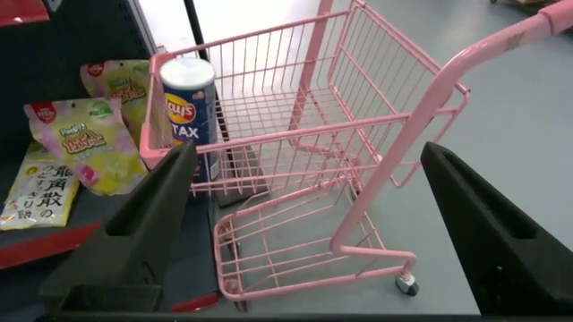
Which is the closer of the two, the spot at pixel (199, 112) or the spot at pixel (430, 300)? spot at pixel (199, 112)
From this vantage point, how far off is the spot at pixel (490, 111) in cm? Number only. 166.6
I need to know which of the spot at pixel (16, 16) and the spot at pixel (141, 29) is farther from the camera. spot at pixel (141, 29)
